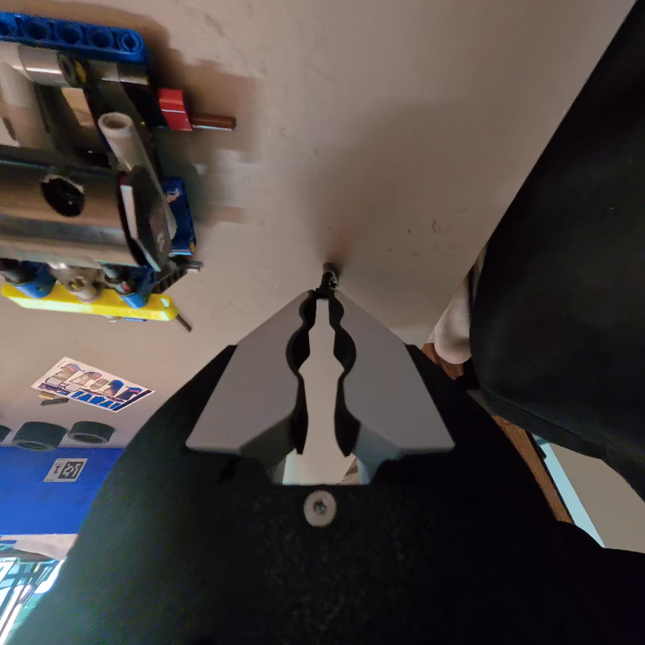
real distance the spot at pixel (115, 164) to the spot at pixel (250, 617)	12 centimetres.
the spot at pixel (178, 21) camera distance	9 centimetres.
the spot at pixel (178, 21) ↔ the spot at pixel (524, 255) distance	19 centimetres.
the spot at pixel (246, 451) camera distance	6 centimetres.
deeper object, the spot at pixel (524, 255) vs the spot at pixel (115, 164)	The spot at pixel (524, 255).
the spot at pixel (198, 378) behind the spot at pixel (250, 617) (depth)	4 centimetres.
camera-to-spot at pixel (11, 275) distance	8 centimetres.
